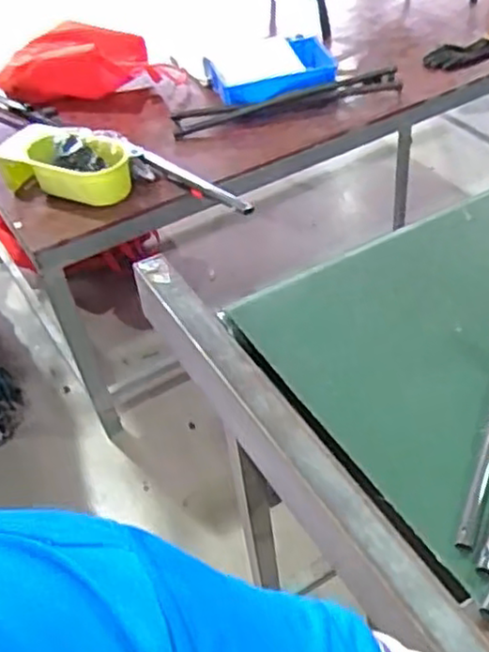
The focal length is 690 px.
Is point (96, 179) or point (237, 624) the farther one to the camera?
point (96, 179)

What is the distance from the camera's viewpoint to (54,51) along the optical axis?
6.330 ft

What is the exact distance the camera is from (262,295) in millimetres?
986

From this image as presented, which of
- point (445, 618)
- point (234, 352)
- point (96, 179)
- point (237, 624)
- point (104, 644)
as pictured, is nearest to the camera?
point (104, 644)

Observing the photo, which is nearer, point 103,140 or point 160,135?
point 103,140

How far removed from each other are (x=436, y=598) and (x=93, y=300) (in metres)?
1.797

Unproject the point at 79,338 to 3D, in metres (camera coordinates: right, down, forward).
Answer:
(-0.432, 0.037, 1.877)

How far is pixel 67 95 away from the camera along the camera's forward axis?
6.461 ft

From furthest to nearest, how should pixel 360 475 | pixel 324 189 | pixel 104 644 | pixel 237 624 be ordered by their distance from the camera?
pixel 324 189
pixel 360 475
pixel 237 624
pixel 104 644

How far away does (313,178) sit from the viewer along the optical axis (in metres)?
2.661

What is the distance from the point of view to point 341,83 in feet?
5.944

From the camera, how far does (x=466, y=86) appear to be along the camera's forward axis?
1.893 m

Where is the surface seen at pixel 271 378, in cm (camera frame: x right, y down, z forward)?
(3.4, 6.6, 85.5)

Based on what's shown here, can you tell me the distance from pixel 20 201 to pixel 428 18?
4.521ft

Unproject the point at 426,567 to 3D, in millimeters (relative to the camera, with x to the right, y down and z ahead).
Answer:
(178, 236, 647)

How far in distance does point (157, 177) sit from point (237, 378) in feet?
2.930

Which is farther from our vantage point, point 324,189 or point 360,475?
point 324,189

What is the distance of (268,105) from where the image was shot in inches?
70.45

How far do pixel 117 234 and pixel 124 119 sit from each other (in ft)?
1.318

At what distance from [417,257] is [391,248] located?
50 mm

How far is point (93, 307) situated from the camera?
7.387ft

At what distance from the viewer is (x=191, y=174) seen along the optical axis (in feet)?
5.394

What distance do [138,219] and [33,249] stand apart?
230mm
